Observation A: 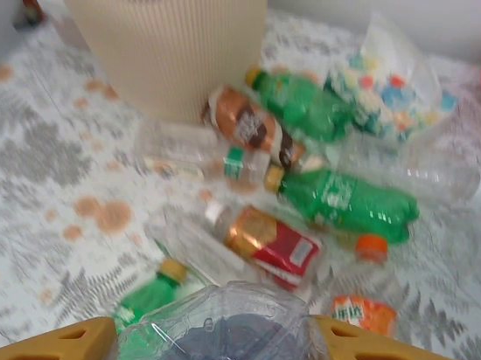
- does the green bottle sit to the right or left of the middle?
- right
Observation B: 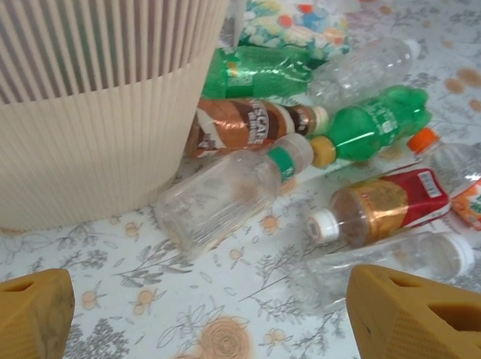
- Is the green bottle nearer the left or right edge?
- right
